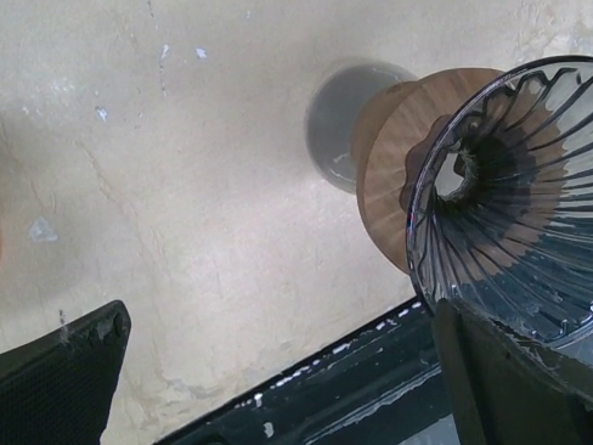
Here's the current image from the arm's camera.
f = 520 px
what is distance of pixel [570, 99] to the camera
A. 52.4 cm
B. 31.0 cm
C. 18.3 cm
C
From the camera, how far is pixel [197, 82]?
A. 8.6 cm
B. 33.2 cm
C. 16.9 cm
B
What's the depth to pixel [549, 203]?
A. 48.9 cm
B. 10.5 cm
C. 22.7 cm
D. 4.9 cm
C
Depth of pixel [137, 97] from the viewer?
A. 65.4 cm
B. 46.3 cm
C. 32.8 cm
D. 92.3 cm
C
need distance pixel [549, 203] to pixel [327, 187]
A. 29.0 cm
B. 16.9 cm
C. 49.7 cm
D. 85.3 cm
B
